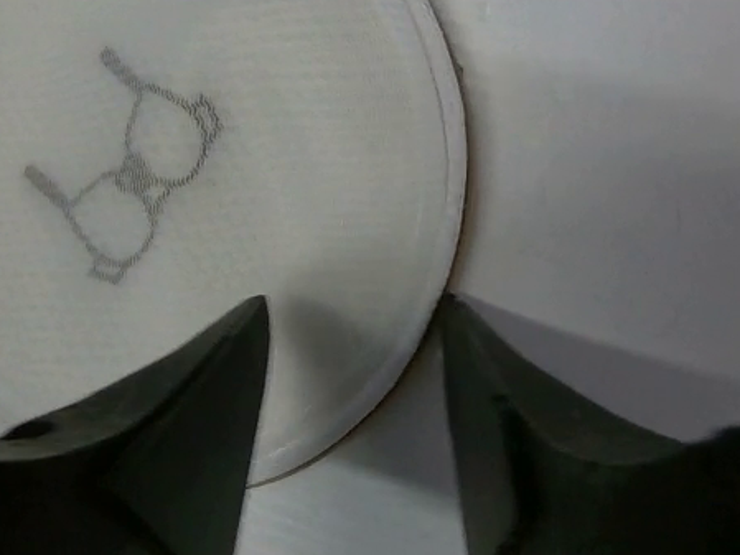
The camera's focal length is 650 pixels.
Kindly provide the distance between the point at 572,465 and the point at 276,193. Give it in centimeters.
I'd say 11.0 centimetres.
Using depth, how far is the point at 180,25 from the point at 210,460 (centimeters)?
My estimate is 10.4 centimetres.
Find the distance between the point at 251,170 and the camera. Give it in centimeters.
Roughly 15.4 centimetres from the viewpoint.
